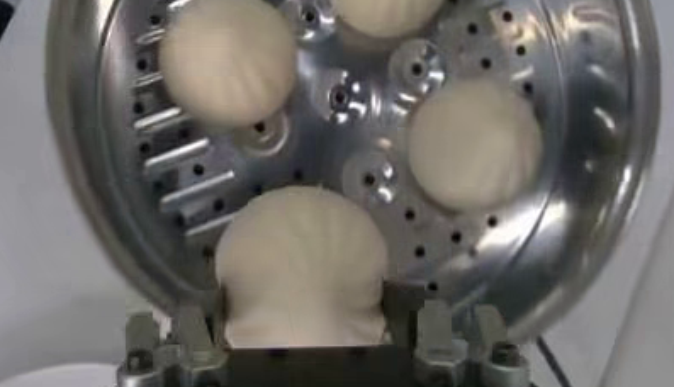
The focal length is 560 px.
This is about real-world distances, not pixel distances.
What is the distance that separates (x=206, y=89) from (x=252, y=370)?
17.3 centimetres

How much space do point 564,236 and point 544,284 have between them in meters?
0.031

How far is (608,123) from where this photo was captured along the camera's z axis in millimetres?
306

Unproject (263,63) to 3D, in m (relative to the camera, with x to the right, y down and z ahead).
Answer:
(-0.039, -0.068, 0.288)

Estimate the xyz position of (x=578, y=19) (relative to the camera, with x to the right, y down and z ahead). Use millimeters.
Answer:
(135, -98, 323)

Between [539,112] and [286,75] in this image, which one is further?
[539,112]

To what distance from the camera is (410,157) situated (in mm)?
333

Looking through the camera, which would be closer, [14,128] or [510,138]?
[510,138]

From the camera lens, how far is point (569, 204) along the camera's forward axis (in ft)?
1.054

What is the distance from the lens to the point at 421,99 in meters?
0.341

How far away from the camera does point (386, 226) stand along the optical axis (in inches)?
13.30

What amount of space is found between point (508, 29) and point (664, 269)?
1.012 feet

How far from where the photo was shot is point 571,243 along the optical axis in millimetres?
304

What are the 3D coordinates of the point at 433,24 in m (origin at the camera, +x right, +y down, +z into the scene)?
(0.059, -0.104, 0.345)

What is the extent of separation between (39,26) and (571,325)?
1.740 feet

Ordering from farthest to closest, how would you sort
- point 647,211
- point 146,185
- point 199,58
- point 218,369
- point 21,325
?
point 647,211 → point 21,325 → point 146,185 → point 199,58 → point 218,369

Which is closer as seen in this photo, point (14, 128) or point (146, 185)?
point (146, 185)

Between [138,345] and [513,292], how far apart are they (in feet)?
0.720

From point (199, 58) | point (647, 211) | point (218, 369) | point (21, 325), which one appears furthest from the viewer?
point (647, 211)

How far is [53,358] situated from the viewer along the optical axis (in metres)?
0.440

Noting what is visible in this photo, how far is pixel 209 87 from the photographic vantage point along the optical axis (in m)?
0.284

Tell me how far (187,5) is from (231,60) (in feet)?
0.135

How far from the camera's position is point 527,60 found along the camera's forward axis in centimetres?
34.7
